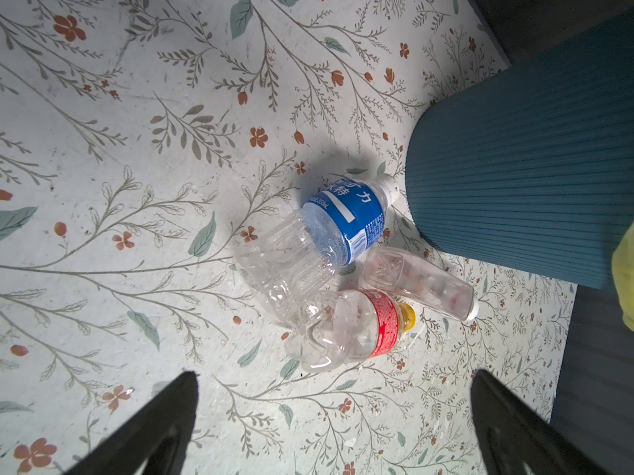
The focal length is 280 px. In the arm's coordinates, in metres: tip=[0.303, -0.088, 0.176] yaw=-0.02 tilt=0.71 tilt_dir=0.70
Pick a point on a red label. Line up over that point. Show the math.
Red label: at (380, 299)
Where the gripper would land: (223, 291)
Gap right in the image ≈ 0.134 m
Gap up in the image ≈ -0.015 m
Image right, in the arm's axes = (cos(yaw), sin(yaw)) = (cos(-0.02), sin(-0.02)) = (1.000, -0.020)
Image up, in the arm's axes = (-sin(yaw), cos(yaw)) = (0.020, 1.000)
Move = gap right × image right + gap up × image up = 0.134 × (1.000, -0.020) + (-0.015) × (0.020, 1.000) = (0.134, -0.018) m
Target = tip + move = (0.303, -0.088) + (0.134, -0.018) = (0.437, -0.106) m
Length of the move = √(0.134² + (-0.018)²) = 0.135 m
Lined up already (within 0.02 m)? 0.135 ≥ 0.02, so no
